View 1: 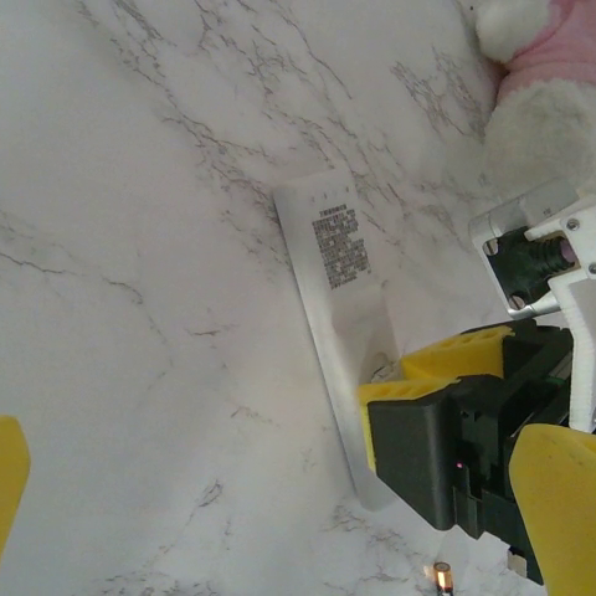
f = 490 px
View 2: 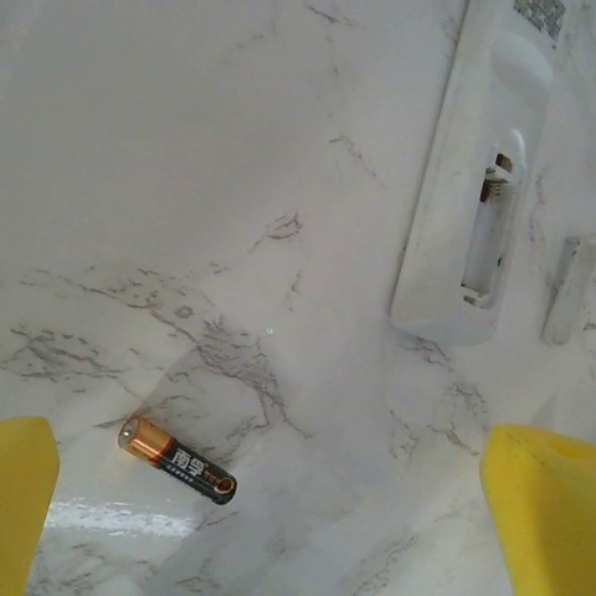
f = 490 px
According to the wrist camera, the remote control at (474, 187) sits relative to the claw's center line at 2 cm up.
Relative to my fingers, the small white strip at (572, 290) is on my right.
